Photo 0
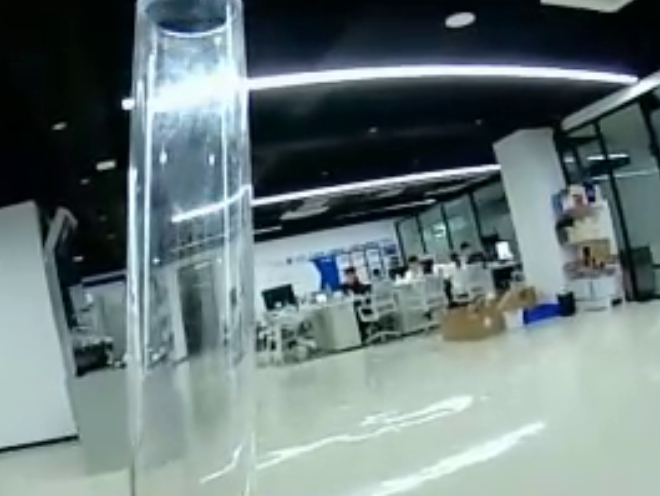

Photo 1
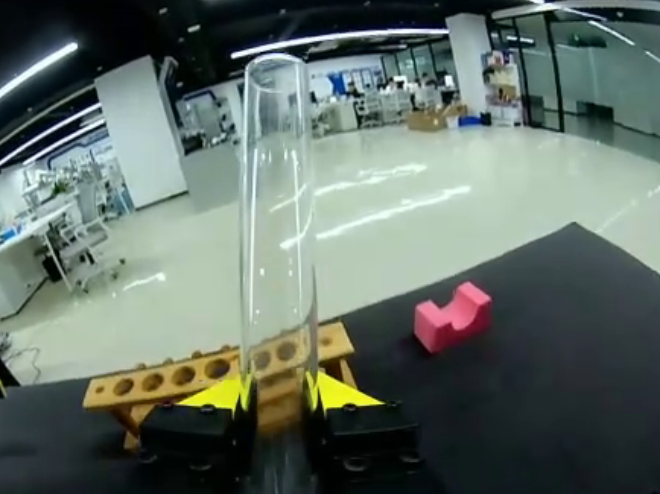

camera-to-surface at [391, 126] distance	6.22 metres
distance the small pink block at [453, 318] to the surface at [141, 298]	2.37 metres
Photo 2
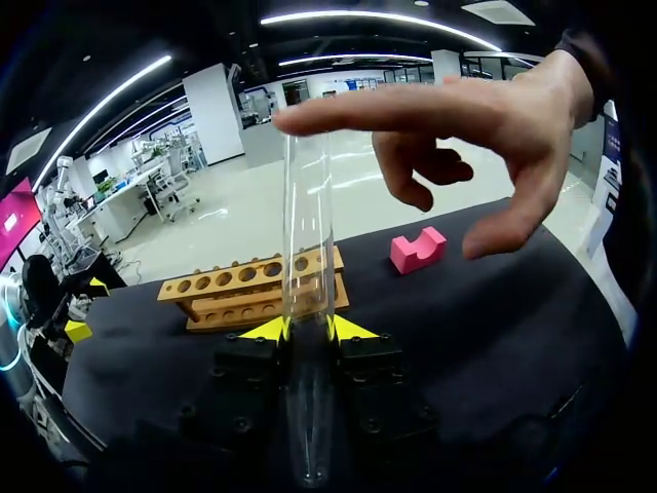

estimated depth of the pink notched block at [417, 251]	0.30 metres
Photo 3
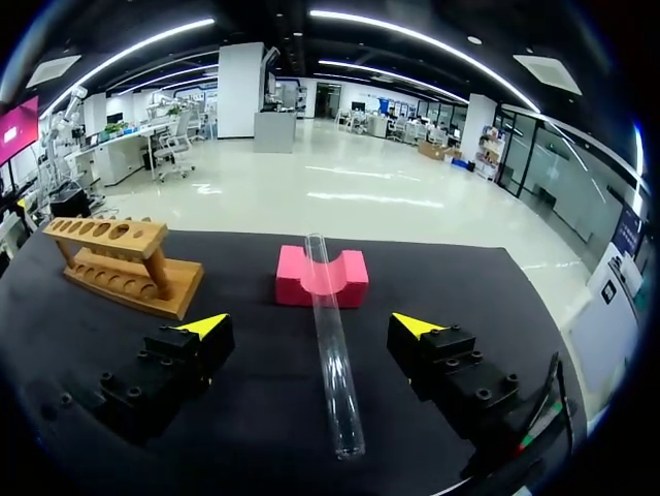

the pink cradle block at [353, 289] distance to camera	0.19 metres
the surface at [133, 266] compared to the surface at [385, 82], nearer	The surface at [133, 266]
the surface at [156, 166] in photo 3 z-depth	2.58 metres
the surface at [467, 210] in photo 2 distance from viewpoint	0.40 metres
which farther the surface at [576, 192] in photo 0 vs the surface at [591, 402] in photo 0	The surface at [576, 192] in photo 0
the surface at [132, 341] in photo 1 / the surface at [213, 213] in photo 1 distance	2.19 metres
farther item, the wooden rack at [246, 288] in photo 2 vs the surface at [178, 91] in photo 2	The surface at [178, 91] in photo 2
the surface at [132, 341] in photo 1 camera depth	1.63 metres
